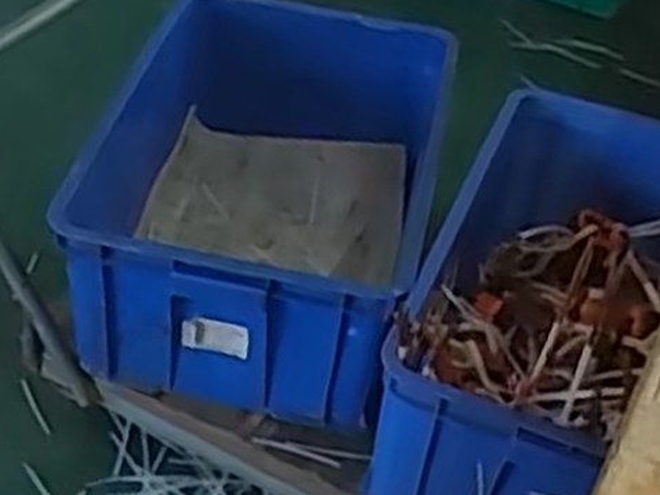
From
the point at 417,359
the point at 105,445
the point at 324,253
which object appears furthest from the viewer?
the point at 324,253

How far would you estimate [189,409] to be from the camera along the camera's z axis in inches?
51.60

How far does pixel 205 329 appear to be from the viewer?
1240mm

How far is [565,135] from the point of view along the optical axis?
1516 millimetres

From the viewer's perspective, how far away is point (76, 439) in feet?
4.703

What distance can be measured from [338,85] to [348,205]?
0.200m

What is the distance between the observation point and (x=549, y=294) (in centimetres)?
134.7

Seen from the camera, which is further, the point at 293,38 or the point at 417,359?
the point at 293,38

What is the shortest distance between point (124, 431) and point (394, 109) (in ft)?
2.128

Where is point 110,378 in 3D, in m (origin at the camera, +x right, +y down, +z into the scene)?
(-0.277, 0.165, 1.322)

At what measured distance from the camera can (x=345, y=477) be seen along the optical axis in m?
1.261

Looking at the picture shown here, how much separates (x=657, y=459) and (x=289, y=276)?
2.106 feet

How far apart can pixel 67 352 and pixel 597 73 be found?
1.484 metres

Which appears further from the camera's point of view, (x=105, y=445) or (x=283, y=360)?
(x=105, y=445)

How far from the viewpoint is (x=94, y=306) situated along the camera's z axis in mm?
1247

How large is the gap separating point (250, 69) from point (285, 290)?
61.9 cm

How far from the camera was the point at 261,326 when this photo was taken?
1217 millimetres

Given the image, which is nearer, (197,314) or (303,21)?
(197,314)

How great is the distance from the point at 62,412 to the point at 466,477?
625mm

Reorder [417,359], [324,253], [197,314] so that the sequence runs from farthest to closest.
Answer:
[324,253] → [197,314] → [417,359]

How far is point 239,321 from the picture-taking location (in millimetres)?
1213

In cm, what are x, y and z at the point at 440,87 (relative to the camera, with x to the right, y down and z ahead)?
(16.5, -24.0, 164.1)

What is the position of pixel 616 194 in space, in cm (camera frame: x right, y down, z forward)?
(39.5, -7.2, 150.8)
